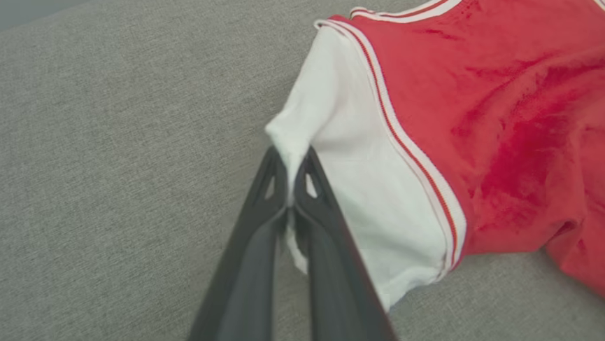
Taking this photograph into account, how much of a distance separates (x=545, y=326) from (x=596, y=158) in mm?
102

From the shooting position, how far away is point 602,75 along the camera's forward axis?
0.24m

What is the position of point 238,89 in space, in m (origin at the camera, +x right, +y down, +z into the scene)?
(-0.043, -0.054, 0.225)

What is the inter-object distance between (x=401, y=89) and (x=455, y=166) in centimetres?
5.5

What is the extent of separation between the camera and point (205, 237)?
192 millimetres

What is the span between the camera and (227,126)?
21.5 centimetres

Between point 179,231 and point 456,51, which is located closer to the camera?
point 179,231

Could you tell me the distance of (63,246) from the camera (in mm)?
181

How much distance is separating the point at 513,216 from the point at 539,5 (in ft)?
0.60

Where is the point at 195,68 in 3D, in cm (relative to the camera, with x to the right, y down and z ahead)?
(-7.5, -7.0, 22.8)

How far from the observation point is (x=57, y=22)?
0.24 meters

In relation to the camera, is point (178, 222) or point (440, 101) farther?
point (440, 101)

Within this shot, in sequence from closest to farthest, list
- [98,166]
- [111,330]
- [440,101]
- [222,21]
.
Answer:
[111,330] → [98,166] → [440,101] → [222,21]

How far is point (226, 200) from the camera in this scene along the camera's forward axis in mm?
199

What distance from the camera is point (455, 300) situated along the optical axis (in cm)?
20.2

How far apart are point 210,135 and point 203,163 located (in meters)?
0.02

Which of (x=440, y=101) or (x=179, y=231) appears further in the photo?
(x=440, y=101)

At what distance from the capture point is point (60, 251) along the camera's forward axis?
0.590ft

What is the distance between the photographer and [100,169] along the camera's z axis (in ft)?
0.64

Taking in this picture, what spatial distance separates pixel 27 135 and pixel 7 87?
0.153 ft

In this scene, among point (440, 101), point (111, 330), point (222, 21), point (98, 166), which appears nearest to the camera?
point (111, 330)

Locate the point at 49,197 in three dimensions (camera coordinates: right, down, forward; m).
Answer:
(-0.147, 0.017, 0.188)

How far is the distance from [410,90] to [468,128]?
4.1cm
